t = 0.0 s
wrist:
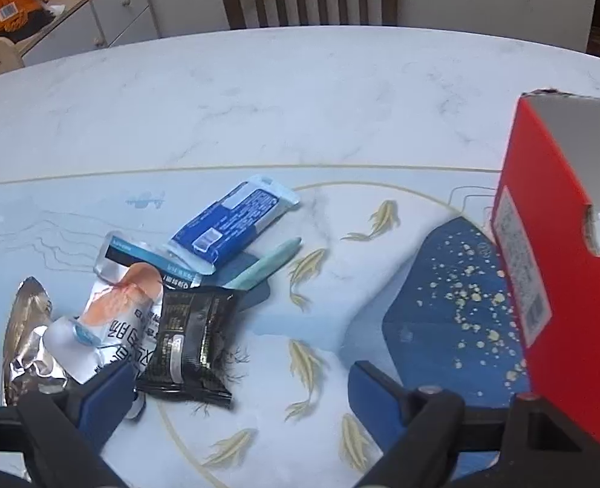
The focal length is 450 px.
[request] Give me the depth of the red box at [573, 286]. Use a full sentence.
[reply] In camera coordinates, the red box at [573, 286] has a depth of 188 millimetres.
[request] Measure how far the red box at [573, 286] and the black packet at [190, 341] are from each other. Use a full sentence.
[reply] Going straight from the red box at [573, 286] to the black packet at [190, 341] covers 200 millimetres.
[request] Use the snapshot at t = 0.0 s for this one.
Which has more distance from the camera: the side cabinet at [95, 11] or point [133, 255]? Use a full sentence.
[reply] Of point [133, 255] and the side cabinet at [95, 11], the camera is farther from the side cabinet at [95, 11].
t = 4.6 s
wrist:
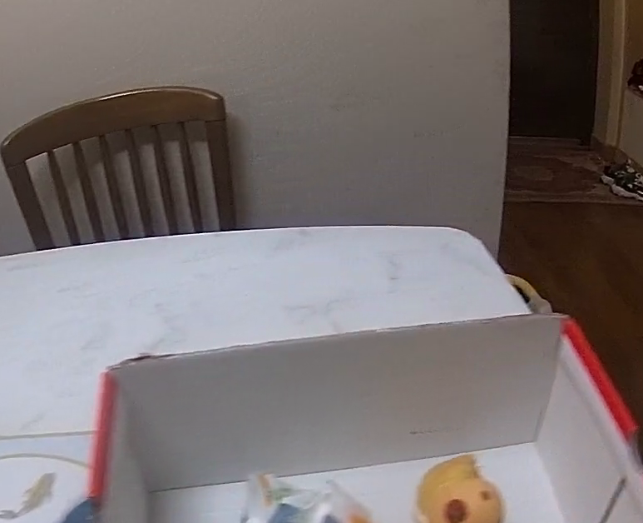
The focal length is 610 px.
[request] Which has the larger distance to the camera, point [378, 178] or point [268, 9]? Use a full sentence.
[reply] Of point [378, 178] and point [268, 9], the one sitting further away is point [378, 178].
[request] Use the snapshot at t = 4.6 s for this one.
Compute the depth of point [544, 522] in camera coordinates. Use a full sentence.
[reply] Point [544, 522] sits 355 millimetres from the camera.
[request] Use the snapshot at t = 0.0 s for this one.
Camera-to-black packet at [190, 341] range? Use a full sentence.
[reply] The photo places the black packet at [190, 341] at a depth of 235 millimetres.
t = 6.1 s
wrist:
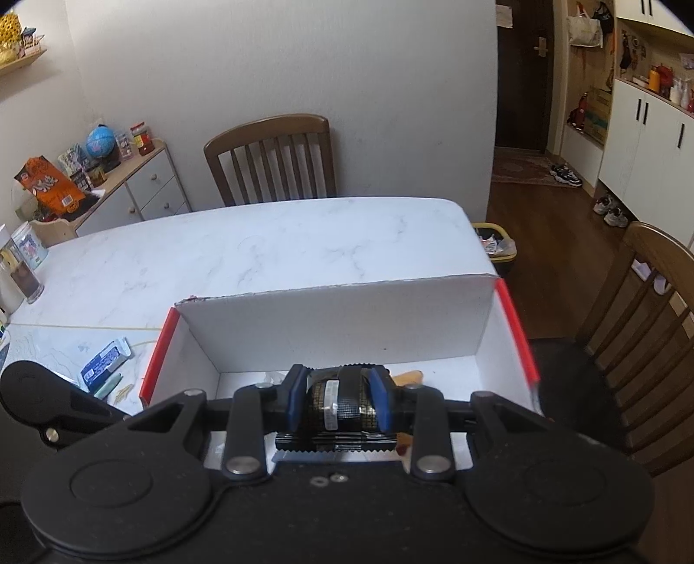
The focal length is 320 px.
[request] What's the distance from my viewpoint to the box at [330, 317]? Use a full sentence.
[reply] Seen from the camera, the box at [330, 317] lies at a depth of 268 millimetres.
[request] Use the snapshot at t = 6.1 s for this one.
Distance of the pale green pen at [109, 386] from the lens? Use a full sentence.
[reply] The distance from the camera to the pale green pen at [109, 386] is 325 millimetres.
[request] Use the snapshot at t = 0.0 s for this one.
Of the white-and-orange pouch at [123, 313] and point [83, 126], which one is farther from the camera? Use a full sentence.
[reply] Comparing point [83, 126] with the white-and-orange pouch at [123, 313], the object at greater depth is point [83, 126].
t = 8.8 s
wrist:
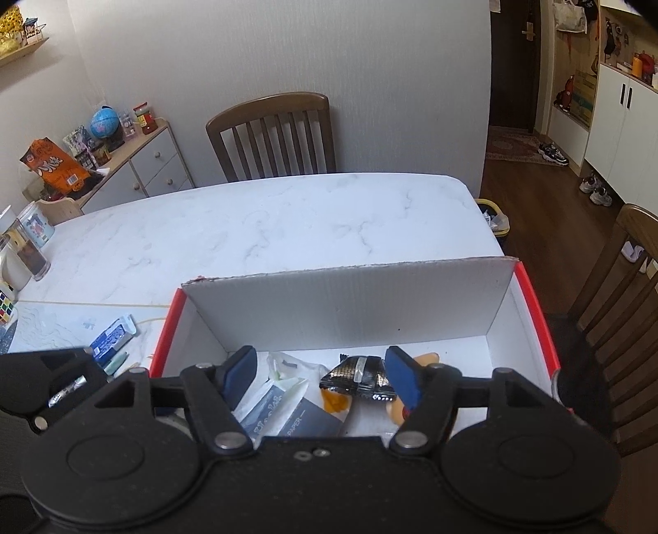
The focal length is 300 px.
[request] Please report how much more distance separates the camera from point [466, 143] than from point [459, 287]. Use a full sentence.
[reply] Depth-wise, point [466, 143] exceeds point [459, 287] by 790 millimetres.
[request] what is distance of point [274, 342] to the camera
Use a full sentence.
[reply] In this image, the depth of point [274, 342] is roughly 293 millimetres.
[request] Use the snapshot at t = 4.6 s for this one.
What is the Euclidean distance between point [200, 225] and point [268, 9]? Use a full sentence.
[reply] In the real scene, point [200, 225] and point [268, 9] are separated by 479 millimetres, point to point.
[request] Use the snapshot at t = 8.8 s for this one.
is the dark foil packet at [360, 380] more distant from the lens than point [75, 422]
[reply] Yes
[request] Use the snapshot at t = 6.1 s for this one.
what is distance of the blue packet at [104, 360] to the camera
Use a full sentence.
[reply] The range from the camera to the blue packet at [104, 360] is 345 millimetres.
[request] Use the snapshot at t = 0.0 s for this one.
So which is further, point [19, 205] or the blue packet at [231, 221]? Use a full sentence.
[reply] Between point [19, 205] and the blue packet at [231, 221], the greater distance from the camera belongs to point [19, 205].
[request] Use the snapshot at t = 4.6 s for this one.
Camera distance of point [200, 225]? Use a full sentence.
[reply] The estimated depth of point [200, 225] from the camera is 1307 millimetres.
